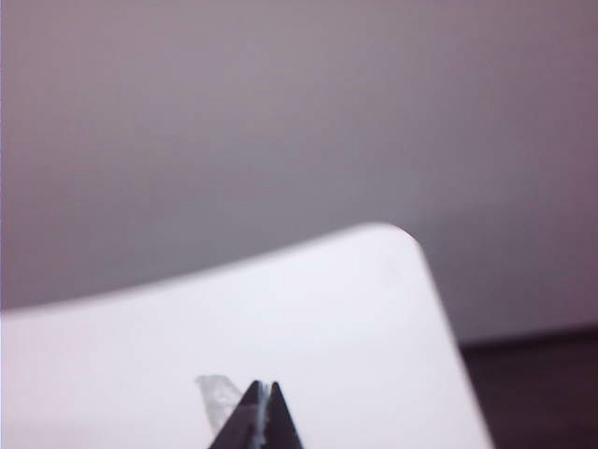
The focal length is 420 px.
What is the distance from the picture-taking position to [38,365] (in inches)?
18.39

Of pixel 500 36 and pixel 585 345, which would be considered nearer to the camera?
pixel 500 36

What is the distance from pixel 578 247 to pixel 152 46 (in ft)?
2.913

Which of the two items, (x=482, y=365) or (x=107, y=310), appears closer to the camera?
(x=107, y=310)

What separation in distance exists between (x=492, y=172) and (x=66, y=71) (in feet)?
2.416

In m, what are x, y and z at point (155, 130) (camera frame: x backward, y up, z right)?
(-0.725, 0.157, -0.253)

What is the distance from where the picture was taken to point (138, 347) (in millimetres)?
447

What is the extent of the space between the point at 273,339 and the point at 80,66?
0.539 metres

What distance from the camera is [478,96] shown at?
2.259ft

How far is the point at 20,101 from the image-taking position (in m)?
0.696

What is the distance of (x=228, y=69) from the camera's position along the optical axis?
0.663m

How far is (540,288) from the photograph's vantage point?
964 millimetres

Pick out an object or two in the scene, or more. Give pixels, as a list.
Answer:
- pale translucent scrap (217, 398)

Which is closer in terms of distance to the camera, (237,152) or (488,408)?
(237,152)

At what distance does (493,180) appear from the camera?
30.92 inches

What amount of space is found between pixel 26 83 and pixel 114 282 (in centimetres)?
45.1

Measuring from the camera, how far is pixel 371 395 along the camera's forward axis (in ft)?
1.089

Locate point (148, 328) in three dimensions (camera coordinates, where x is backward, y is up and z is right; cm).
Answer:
(-46.7, -11.6, -17.1)
